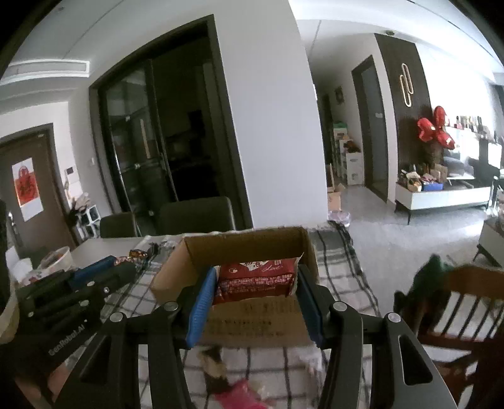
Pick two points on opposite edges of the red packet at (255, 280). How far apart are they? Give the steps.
Physical span ≈ 2.2 cm
Endpoints: (253, 261), (257, 297)
Span in the image = sqrt((257 - 253)^2 + (297 - 261)^2) = 36 px
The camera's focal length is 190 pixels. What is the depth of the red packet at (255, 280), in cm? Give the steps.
Distance = focal length * physical span / span in the image = 190 * 2.2 / 36 = 11.6 cm
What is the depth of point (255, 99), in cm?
114.4
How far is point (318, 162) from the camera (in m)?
1.27
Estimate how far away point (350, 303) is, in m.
0.31
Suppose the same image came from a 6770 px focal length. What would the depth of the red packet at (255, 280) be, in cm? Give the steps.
Distance = focal length * physical span / span in the image = 6770 * 2.2 / 36 = 413.7 cm
